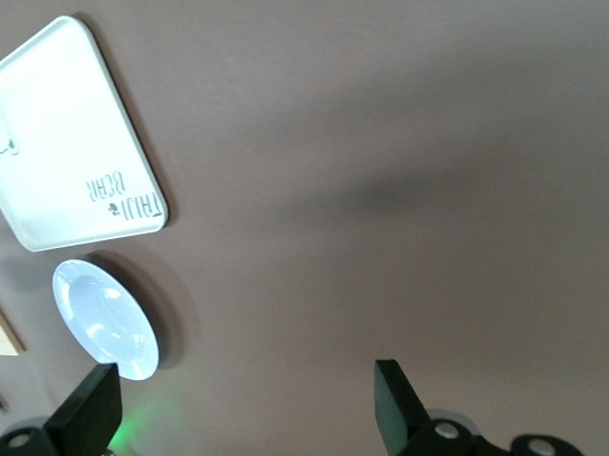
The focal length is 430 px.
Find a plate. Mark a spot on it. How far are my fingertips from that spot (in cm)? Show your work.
Where the fingertips would meet: pixel (249, 367), depth ~ 16.4 cm
Plate: pixel (102, 314), depth ~ 69.8 cm
Forward = object depth - fingertip depth = 69.8 - 16.4 = 53.4 cm
Right of the fingertips ~ -27.3 cm
Down from the fingertips ~ 11.0 cm
Distance = sqrt(forward**2 + right**2 + down**2) = sqrt(53.4**2 + (-27.3)**2 + 11.0**2) = 61.0 cm
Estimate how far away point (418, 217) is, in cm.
37.2
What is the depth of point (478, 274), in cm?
36.5
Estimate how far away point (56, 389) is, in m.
0.98
